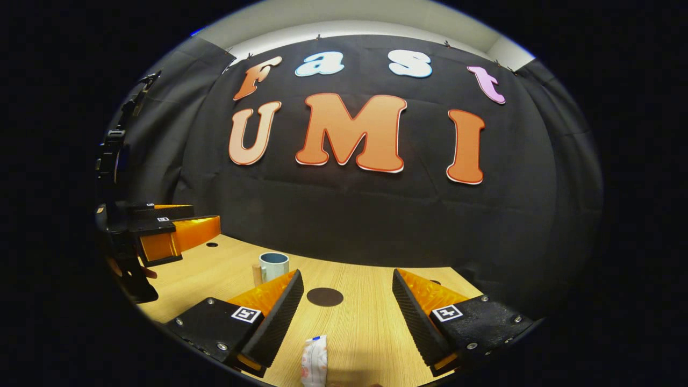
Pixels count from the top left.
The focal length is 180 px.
**Distance of the spot at pixel (315, 158) from the lens? No need to be exact.**
about 21 in

**Where along the depth axis is the spot at pixel (243, 199), counting from the camera? No need to be exact.**
about 24 in

**Where along the depth axis is the spot at pixel (219, 209), counting from the camera? No need to be exact.**
about 26 in

**camera to the spot at pixel (487, 155) distance pls
No need to be exact.**
about 17 in

**What's the range from the camera to the spot at pixel (283, 256)? No need to be exact.**
about 15 in

**Find the depth of the spot at pixel (288, 137). No need to be exact.**
about 22 in

